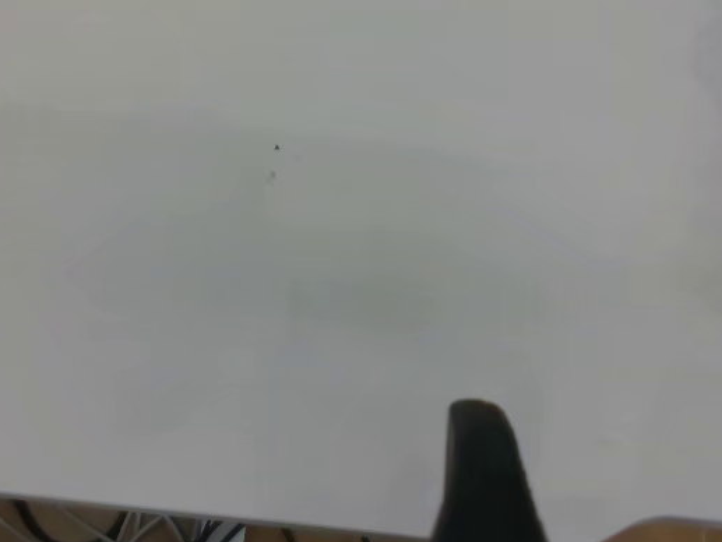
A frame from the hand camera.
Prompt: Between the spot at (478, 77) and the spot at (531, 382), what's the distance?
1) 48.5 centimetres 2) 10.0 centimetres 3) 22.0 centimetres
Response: 3)

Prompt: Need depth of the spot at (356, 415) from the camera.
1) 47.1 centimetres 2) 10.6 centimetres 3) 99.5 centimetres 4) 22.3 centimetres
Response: 1)

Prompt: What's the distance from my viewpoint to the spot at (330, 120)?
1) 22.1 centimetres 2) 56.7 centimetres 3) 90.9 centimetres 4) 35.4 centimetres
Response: 2)

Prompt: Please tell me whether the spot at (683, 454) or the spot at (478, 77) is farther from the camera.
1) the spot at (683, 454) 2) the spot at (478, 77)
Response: 2)

